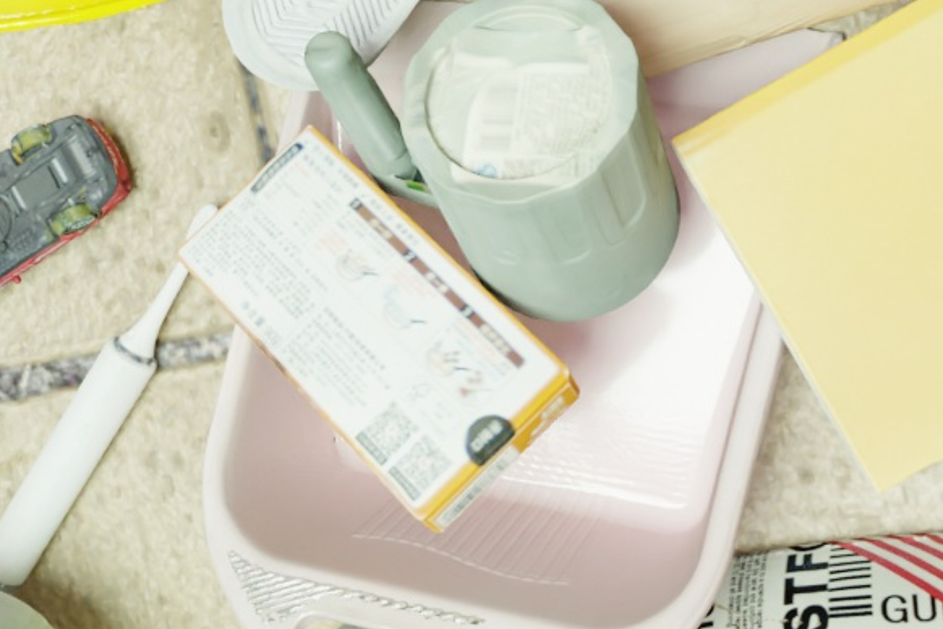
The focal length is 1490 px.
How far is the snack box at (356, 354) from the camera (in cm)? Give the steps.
Opposite edges: (245, 188), (509, 462)
Physical size: about 14.2 cm
Apparent size = sqrt((509 - 245)^2 + (462 - 188)^2) = 380 px
Depth = focal length * physical size / apparent size = 1490 * 14.2 / 380 = 55.7 cm
